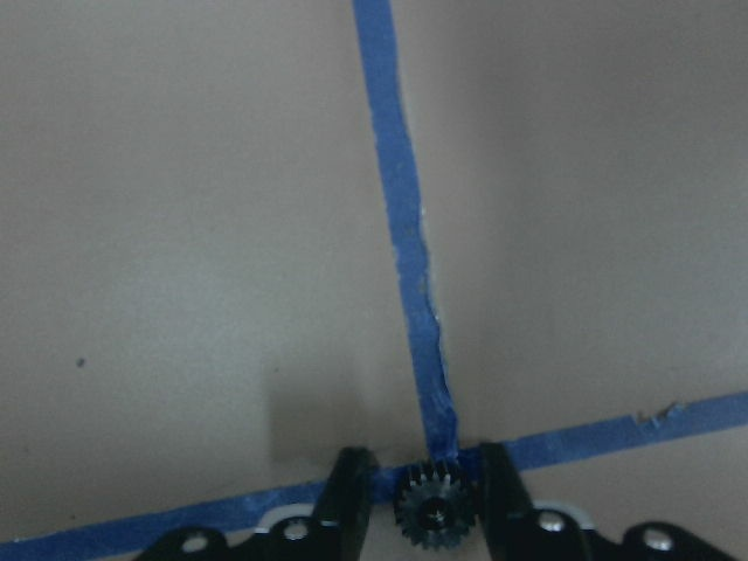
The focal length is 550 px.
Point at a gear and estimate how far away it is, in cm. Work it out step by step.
Position in the image: (435, 513)
Opposite edges: (394, 505), (472, 505)
Apparent size = 472 - 394 = 78 px
True size ≈ 2.1 cm
Distance = focal length × true size / apparent size = 550 × 2.1 / 78 = 14.8 cm
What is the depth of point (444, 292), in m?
0.151
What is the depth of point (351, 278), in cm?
14.9
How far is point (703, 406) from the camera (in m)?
0.159
